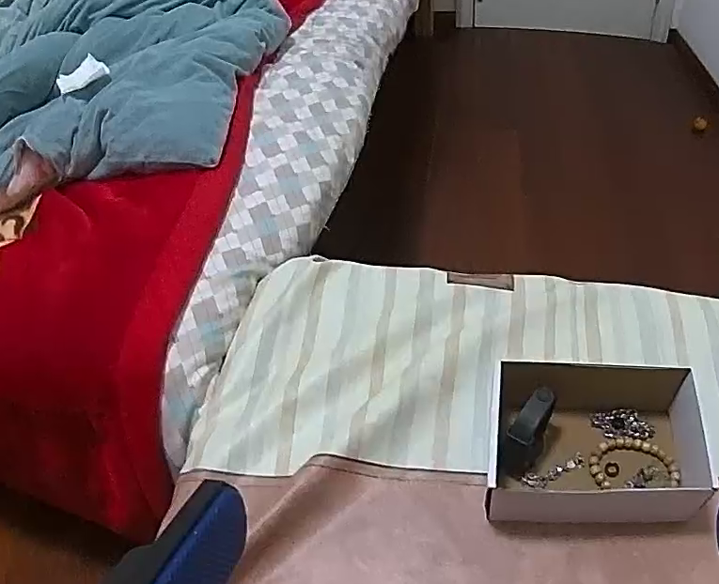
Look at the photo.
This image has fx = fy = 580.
Compare the depth of point (635, 222) and point (177, 181); which is closer to the camera?
point (177, 181)

In this photo, does point (462, 90) lie less than 3600 mm from the point the shot was taken from?
Yes

Guess how far point (338, 79) is from the lens. Report lengths in millimeters. Digits only.
996

How far back from the lens is point (534, 9) in millimeters? Digits only.
2160

Please report the distance between the lens and point (548, 569). Report lengths in millimeters. Digits only.
403

Can you tell how far point (212, 170) is from the camera in millimeters? Digits only.
765

what is distance between point (534, 9) and point (177, 181)
Report lengths in millimeters. Digits only.
2001

